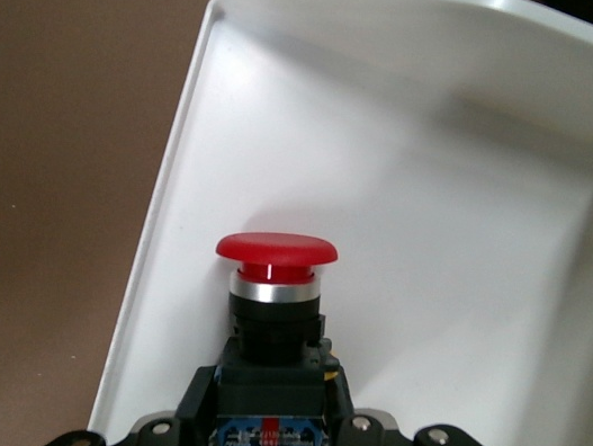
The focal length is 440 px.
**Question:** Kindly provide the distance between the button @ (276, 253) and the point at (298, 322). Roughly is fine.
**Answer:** 2 cm

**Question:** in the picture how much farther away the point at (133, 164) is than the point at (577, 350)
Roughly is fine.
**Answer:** 12 cm

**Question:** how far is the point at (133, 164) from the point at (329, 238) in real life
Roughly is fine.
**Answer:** 18 cm

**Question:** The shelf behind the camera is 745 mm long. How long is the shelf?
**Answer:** 745 mm

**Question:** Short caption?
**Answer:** Mushroom-head push switch over a white tray

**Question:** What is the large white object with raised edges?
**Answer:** A tray or bin

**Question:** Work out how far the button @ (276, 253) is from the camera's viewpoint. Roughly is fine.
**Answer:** 13 cm

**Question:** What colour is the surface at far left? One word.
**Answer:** Brown

